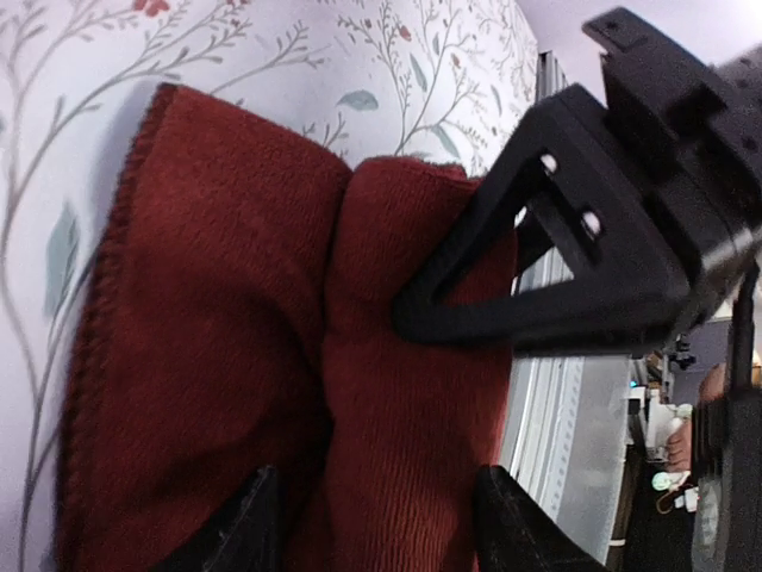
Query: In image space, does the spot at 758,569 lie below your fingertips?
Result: yes
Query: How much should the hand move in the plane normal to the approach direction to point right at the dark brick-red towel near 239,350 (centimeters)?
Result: left by 3.6 and up by 2.7
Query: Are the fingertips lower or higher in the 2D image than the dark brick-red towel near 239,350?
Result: lower
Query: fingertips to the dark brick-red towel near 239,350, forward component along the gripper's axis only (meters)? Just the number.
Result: 0.020
